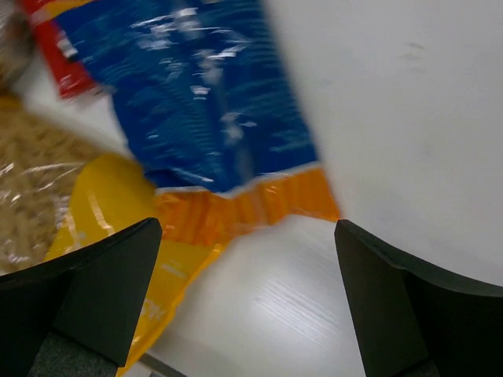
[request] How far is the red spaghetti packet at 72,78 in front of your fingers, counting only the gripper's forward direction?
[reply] For the fingertips to be even with the red spaghetti packet at 72,78, the arm must advance 0.182 m.
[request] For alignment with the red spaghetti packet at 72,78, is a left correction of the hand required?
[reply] Yes
